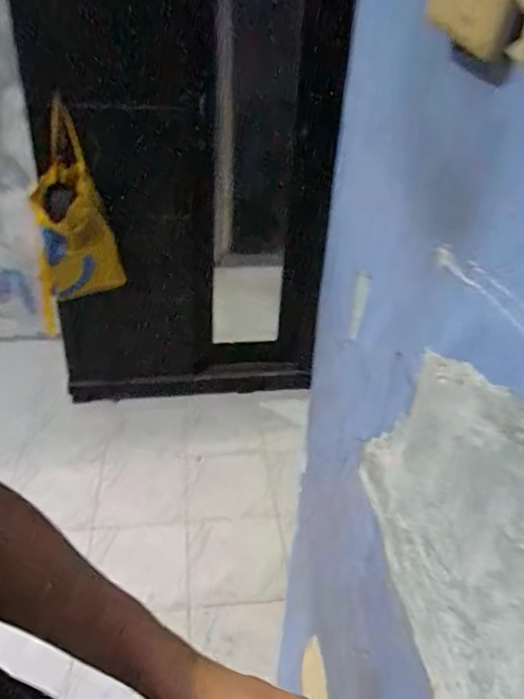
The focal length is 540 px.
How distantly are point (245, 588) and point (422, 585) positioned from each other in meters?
1.308

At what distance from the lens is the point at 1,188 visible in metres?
2.039

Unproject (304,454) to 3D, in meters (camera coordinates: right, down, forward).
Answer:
(0.063, 0.155, 0.799)

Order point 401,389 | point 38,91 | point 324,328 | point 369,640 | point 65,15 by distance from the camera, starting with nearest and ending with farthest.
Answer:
point 401,389
point 369,640
point 324,328
point 65,15
point 38,91

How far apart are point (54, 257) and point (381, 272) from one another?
4.835 feet

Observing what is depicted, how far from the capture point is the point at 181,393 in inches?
85.92

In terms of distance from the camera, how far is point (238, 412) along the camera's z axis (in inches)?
82.76

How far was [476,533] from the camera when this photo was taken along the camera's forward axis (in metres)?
0.334

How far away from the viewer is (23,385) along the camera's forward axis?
208.4 cm

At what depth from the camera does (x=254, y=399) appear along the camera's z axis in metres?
2.153

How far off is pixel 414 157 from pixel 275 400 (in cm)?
171.7

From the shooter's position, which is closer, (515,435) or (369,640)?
(515,435)

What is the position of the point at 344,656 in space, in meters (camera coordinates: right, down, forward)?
(0.095, 0.353, 0.621)

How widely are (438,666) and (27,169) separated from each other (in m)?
2.069

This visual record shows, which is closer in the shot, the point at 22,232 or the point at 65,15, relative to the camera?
the point at 65,15

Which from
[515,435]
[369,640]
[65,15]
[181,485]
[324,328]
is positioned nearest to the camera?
[515,435]

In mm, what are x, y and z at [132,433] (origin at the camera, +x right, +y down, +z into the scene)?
(-478, 310, 1996)

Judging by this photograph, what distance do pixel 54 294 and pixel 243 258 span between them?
0.752 meters

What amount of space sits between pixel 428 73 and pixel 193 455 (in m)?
1.709

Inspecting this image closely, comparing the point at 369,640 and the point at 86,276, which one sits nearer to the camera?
the point at 369,640

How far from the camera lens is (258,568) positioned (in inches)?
64.82

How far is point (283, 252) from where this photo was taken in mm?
2069

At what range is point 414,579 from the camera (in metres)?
0.429
